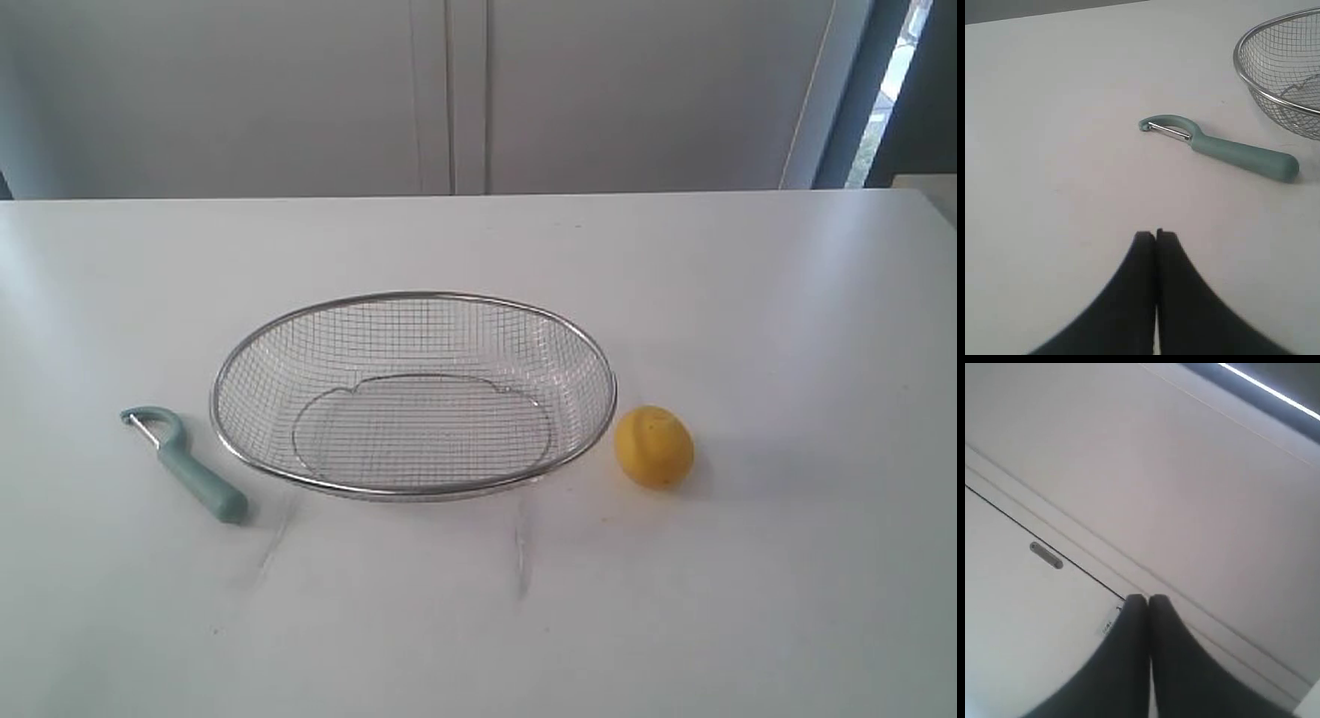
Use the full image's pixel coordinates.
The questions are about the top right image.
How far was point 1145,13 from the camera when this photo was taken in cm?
62.7

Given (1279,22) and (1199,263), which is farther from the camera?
(1279,22)

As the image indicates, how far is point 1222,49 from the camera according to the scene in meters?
0.498

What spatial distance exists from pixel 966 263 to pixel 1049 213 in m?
0.069

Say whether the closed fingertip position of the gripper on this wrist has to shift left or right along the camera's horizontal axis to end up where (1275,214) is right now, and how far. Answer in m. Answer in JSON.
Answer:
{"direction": "right", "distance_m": 0.100}

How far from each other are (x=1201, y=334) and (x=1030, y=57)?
1.795 ft

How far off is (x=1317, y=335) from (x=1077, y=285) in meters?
0.153

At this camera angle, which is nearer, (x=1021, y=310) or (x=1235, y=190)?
(x=1021, y=310)

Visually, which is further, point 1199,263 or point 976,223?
point 976,223

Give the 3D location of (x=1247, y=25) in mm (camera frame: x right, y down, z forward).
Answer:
(161, -232, 546)

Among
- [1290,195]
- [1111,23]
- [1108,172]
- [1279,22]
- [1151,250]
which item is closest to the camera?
[1151,250]

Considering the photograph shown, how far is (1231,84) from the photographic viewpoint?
0.431 meters

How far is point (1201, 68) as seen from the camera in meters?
0.468

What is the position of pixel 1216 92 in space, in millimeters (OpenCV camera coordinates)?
(87, -100, 422)

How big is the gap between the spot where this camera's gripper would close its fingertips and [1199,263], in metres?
0.148

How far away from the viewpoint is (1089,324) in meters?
0.070

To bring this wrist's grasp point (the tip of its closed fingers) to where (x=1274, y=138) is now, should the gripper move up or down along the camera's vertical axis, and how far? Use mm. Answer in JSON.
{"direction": "up", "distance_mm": 64}

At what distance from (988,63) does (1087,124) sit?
0.241 m

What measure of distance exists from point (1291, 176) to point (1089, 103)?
0.246 meters

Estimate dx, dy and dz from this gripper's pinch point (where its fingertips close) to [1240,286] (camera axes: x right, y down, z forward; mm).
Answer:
(61, 46, 124)

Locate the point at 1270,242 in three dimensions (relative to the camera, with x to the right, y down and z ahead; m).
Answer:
(0.093, 0.048, 0.267)

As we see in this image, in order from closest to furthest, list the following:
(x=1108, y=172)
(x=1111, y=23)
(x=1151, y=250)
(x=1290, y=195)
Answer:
(x=1151, y=250), (x=1290, y=195), (x=1108, y=172), (x=1111, y=23)

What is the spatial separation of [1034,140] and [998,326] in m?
0.200

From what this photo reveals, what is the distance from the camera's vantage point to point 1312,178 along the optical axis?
1.016 feet

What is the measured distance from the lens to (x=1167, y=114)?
39.9 cm

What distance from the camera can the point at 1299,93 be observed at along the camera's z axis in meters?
0.388

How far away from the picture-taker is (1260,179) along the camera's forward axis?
31.4 cm
